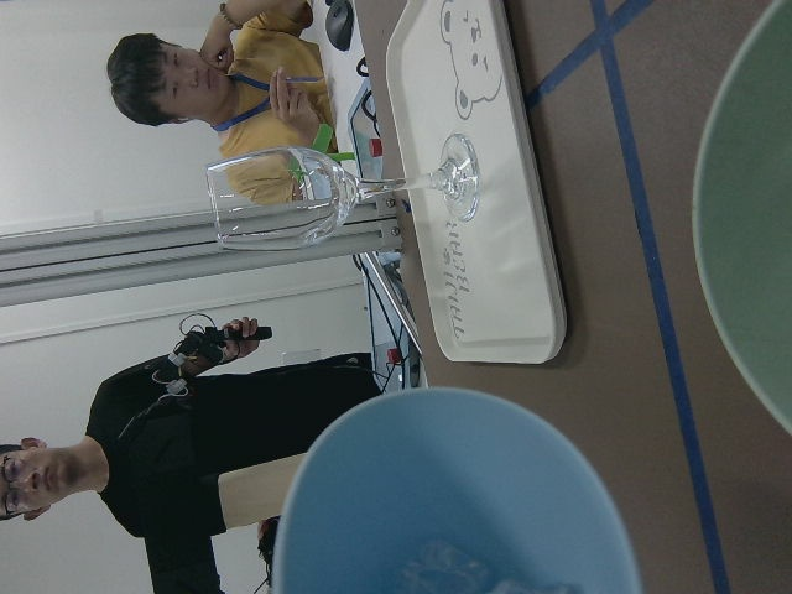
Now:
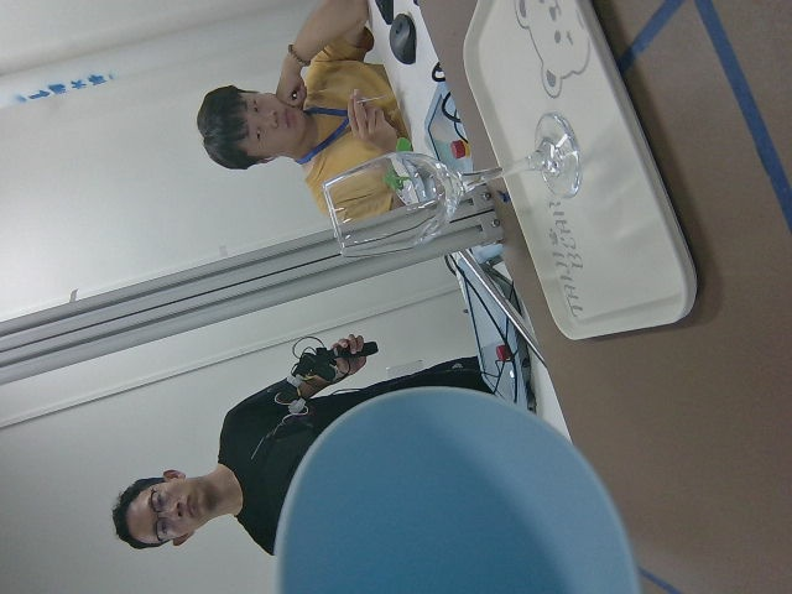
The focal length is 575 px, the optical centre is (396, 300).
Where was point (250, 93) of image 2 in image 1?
[171, 45]
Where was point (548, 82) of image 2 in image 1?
[461, 102]
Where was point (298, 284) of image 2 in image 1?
[179, 263]
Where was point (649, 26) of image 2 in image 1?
[556, 69]
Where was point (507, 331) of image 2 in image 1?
[401, 335]
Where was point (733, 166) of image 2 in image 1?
[612, 224]
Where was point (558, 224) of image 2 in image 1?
[452, 245]
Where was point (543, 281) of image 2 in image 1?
[432, 298]
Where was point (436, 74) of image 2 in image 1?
[361, 68]
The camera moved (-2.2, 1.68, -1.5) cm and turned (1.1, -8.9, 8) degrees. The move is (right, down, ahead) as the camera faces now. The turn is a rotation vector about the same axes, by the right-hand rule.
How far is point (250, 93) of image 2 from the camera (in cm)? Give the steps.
In image 1: (171, 45)
Lens distortion: small
With the camera's turn undone = (171, 45) rotated by (-1.1, 8.9, -8) degrees = (240, 96)
Shift in x = 240 − 250 = -10 px
Pixels from centre = 240 − 396 = -156 px
Depth = (focal length × move right − pixels from centre × move ahead) / shift = (575 × (-2.2) − (-156) × (-1.5)) / (-10) = (-1265 − 234) / (-10) = -1499 / (-10) = 149.9 cm
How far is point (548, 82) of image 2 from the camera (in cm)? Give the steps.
In image 1: (461, 102)
Lens distortion: small
With the camera's turn undone = (461, 102) rotated by (-1.1, 8.9, -8) degrees = (524, 96)
Shift in x = 524 − 548 = -24 px
Pixels from centre = 524 − 396 = 128 px
Depth = (focal length × move right − pixels from centre × move ahead) / shift = (575 × (-2.2) − 128 × (-1.5)) / (-24) = (-1265 − (-192)) / (-24) = -1073 / (-24) = 44.7 cm
